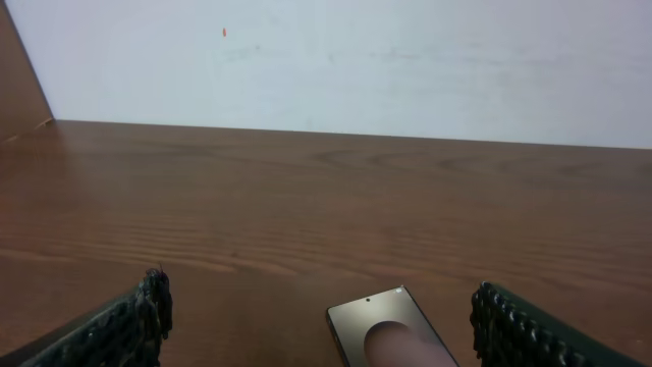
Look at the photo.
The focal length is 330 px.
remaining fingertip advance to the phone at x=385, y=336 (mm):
107
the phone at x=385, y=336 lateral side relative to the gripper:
right
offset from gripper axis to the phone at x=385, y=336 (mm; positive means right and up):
45, -147
